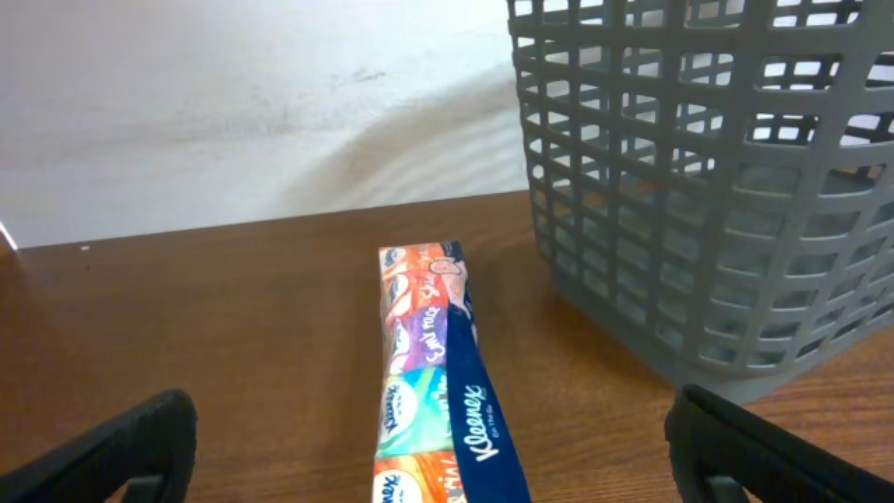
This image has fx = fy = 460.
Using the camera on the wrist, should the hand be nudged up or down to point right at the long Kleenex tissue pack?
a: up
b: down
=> b
